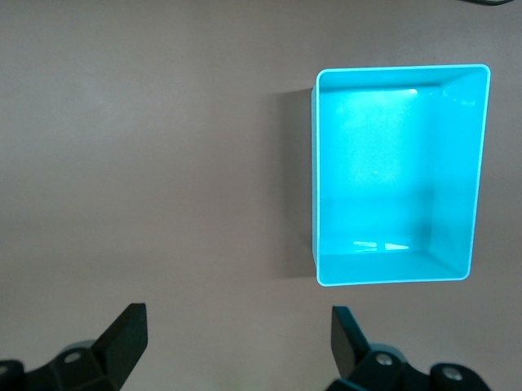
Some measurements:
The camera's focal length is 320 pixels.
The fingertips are 40cm off the table.
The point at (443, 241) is 3cm above the table.
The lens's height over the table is 55cm.
